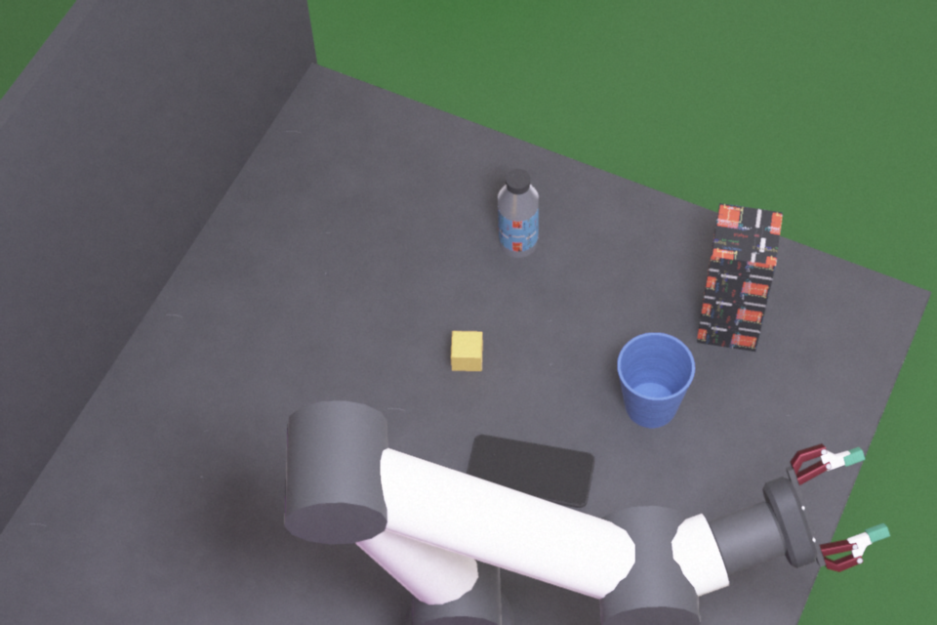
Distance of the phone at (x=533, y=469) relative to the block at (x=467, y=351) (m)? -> I get 0.17 meters.
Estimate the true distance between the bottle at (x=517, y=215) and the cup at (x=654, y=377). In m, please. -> 0.26 meters or so.
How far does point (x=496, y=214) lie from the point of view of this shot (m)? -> About 2.27 meters from the camera.
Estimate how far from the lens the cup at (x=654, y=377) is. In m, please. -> 2.12 meters from the camera.
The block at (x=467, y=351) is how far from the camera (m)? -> It's about 2.12 meters away.
